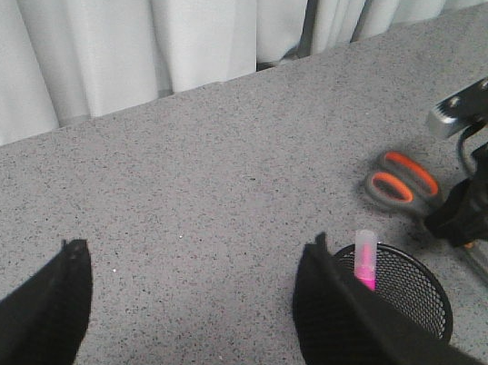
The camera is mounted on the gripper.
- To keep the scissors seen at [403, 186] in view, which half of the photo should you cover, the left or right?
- Left.
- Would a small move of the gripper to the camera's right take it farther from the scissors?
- No.
